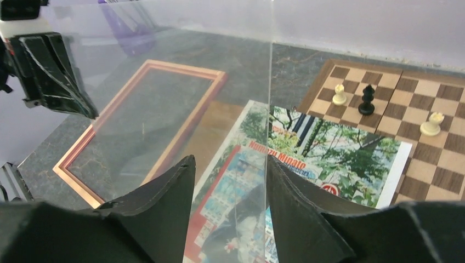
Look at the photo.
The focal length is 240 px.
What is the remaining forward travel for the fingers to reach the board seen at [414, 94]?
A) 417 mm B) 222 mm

B)

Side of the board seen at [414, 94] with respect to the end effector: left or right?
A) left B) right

B)

